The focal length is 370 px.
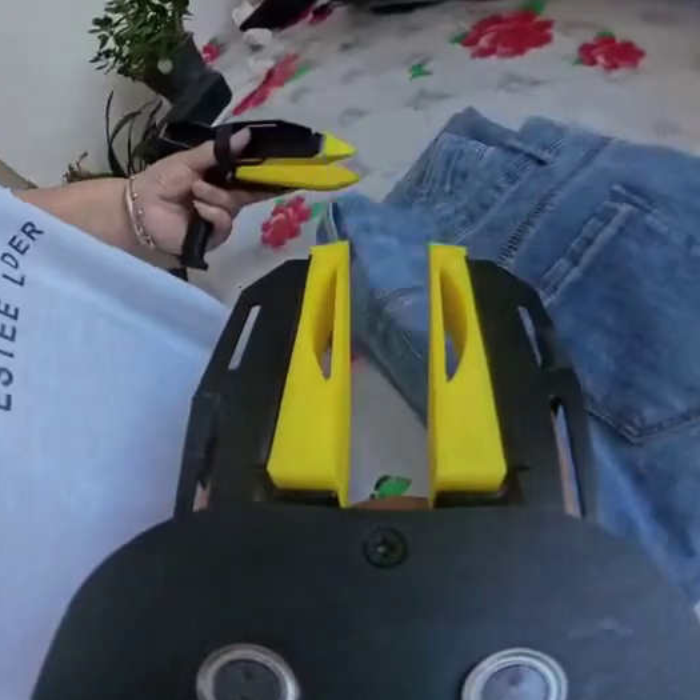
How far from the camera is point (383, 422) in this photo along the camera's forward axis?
294mm

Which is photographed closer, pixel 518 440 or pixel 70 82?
pixel 518 440

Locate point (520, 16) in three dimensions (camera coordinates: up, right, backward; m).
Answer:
(0.463, 0.249, -0.351)

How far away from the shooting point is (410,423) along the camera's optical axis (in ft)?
0.924

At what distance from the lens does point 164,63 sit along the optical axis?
718mm

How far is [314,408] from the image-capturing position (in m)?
0.076

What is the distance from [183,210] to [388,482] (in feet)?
0.924

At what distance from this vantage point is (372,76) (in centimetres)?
47.1

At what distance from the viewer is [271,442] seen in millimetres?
72

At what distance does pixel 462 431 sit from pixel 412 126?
0.427 m

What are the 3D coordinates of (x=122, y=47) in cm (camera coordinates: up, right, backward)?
(82.3, -69.9, -72.4)

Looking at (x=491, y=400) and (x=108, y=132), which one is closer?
(x=491, y=400)

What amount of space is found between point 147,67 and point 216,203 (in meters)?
0.879

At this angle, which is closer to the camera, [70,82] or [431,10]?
[431,10]

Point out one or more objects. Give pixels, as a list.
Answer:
- jeans (650, 298)

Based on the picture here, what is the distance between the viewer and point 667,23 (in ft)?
0.739

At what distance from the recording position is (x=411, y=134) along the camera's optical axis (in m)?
0.384

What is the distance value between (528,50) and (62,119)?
1610 mm
